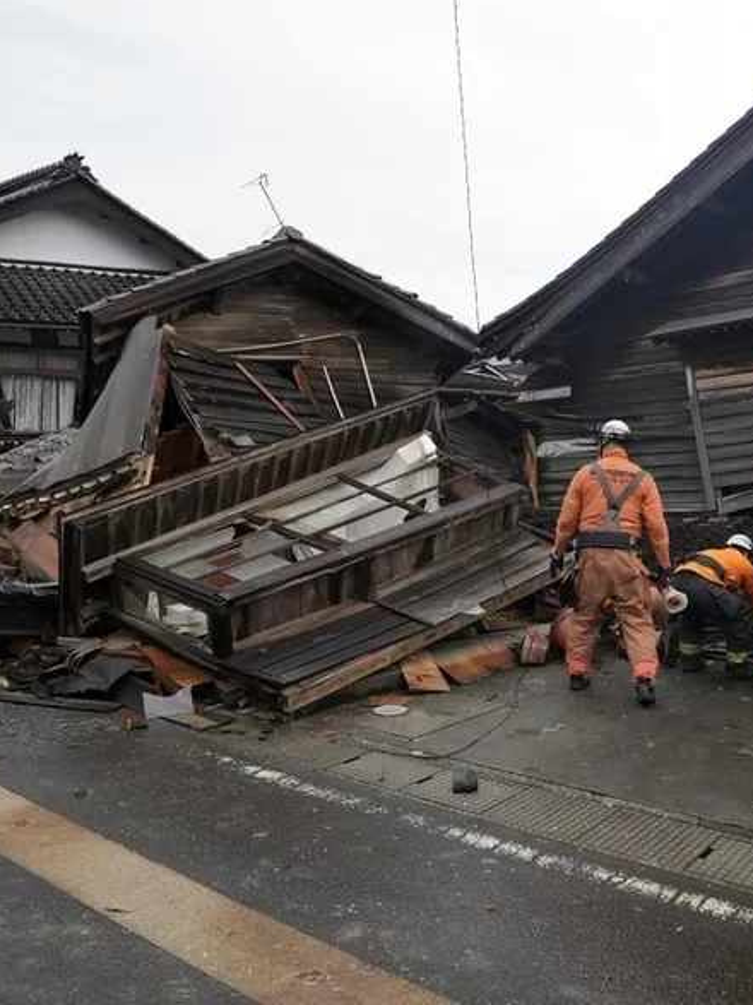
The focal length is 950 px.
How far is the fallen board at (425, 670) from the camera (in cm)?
655.1
